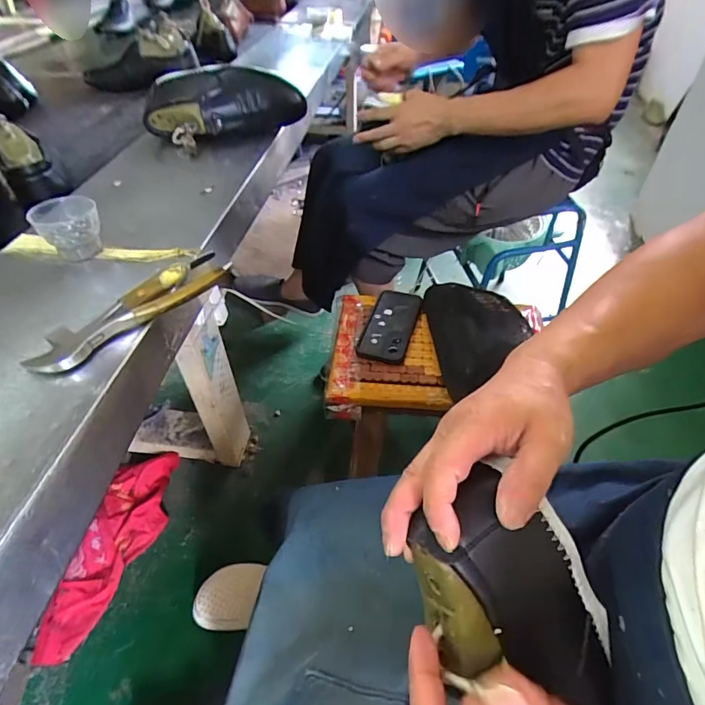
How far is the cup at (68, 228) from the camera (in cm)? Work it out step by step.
Edge pixels: (26, 219), (100, 219)
True size ≈ 8.0 cm
Size in the image = 100 - 26 = 74 px
Focal length ≈ 450 px
Depth = focal length · true size / size in the image = 450 · 8.0 / 74 = 48.6 cm
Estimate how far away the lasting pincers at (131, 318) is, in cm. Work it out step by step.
Edge pixels: (40, 374), (229, 262)
True size ≈ 20.6 cm
Size in the image = √((229 - 40)² + (374 - 262)²) = 220 px
Depth = focal length · true size / size in the image = 450 · 20.6 / 220 = 42.1 cm
